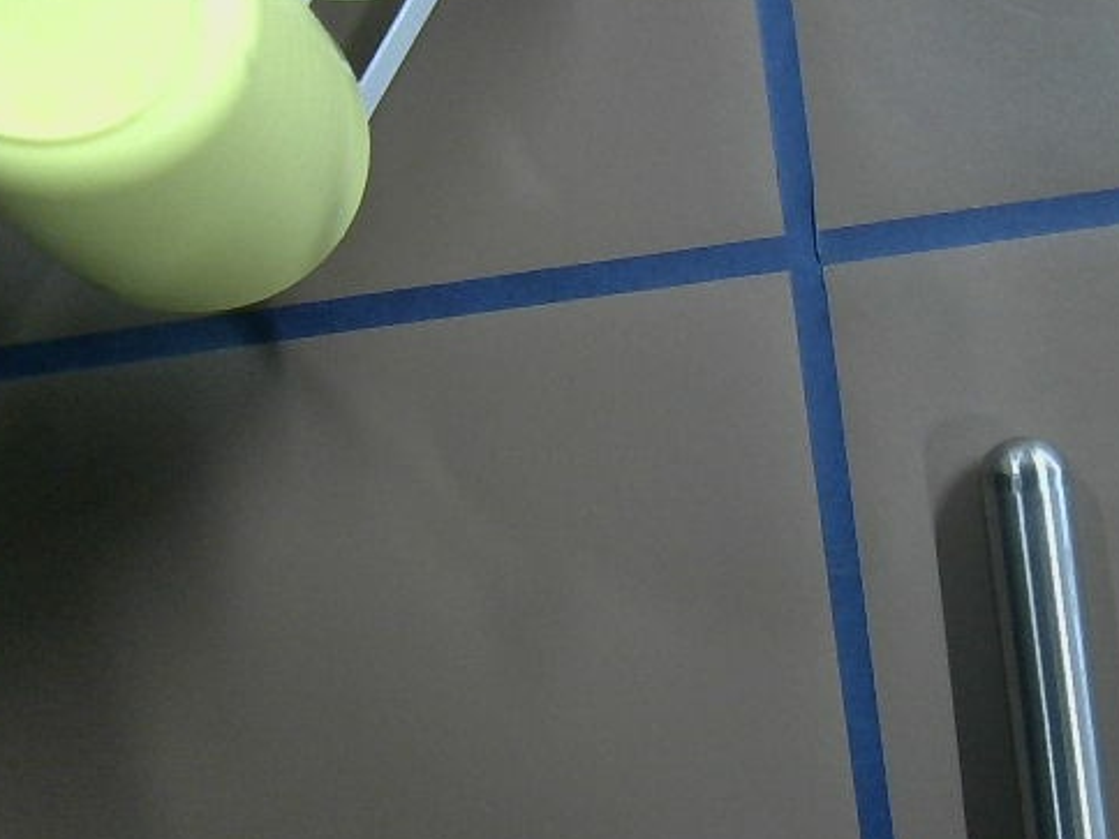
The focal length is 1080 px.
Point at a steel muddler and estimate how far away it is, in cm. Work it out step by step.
Location: (1055, 722)
Endpoints: (1025, 735), (1091, 726)
Apparent size = sqrt((1091 - 1025)^2 + (735 - 726)^2) = 67 px
True size: about 1.8 cm
Distance = focal length * true size / apparent size = 1080 * 1.8 / 67 = 29.0 cm
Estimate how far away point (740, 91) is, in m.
0.30
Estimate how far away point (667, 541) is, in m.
0.31
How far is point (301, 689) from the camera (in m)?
0.32
